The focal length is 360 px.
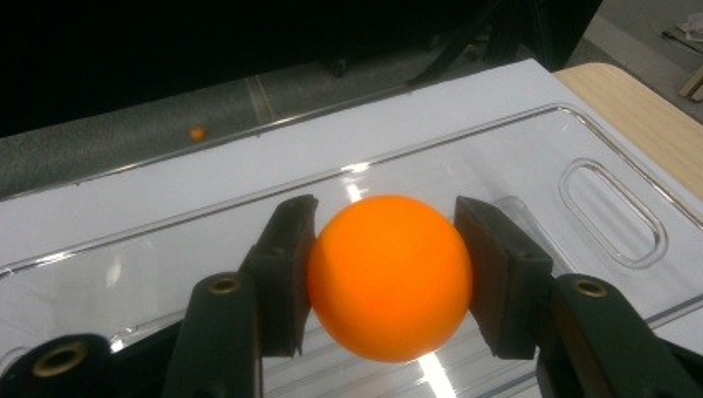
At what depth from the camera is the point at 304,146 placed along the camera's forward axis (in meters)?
0.262

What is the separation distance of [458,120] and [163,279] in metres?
0.228

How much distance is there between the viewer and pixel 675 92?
4.344ft

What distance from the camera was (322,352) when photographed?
0.177 meters

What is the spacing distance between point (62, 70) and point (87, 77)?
0.185ft

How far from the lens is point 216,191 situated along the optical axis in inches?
9.42

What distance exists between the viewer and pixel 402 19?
1260 mm

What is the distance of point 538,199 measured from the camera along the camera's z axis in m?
0.218

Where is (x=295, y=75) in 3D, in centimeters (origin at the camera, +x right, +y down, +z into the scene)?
(-19.8, -45.8, 132.0)

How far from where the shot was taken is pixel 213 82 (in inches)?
47.38

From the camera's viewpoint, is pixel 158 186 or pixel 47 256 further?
pixel 158 186

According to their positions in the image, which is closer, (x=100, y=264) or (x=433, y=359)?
(x=100, y=264)

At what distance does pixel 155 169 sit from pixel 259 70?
1.090 metres

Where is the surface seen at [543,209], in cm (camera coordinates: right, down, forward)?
(11.7, 0.6, 21.7)

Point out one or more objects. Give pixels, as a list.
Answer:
- orange ball [390, 276]
- clear plastic tray [581, 241]

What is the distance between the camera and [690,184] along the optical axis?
258 millimetres

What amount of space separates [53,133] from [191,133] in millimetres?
454

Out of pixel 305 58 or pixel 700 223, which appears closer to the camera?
pixel 700 223
